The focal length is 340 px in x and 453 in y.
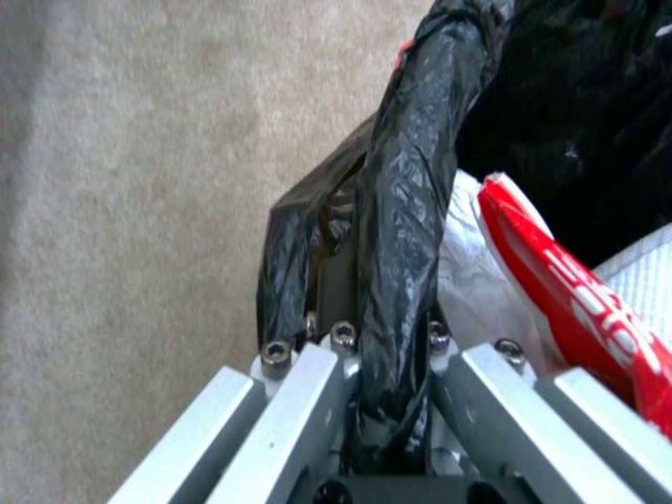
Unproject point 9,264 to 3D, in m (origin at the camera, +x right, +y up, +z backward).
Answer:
(-0.413, -0.014, -0.427)

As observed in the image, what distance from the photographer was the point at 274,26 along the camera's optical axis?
0.658 m

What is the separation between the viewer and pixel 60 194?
466 mm

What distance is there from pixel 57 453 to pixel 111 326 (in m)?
0.118

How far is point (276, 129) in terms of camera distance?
1.953 feet

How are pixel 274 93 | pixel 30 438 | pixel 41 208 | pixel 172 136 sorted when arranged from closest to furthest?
pixel 30 438
pixel 41 208
pixel 172 136
pixel 274 93

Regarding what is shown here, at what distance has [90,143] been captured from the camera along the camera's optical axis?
19.60 inches

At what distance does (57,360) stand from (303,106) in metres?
0.464

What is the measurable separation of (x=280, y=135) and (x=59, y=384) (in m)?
0.407

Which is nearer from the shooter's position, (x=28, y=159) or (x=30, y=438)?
(x=30, y=438)

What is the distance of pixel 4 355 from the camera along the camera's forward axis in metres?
0.401

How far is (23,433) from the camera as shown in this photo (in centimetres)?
38.6

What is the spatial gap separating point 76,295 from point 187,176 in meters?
0.190

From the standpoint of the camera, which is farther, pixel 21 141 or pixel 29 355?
pixel 21 141

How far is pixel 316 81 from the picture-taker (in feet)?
2.135

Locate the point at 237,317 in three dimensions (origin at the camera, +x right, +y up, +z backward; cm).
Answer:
(-14.0, -7.3, -48.8)

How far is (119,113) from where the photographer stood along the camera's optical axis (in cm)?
52.3

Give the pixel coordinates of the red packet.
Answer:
[580,295]
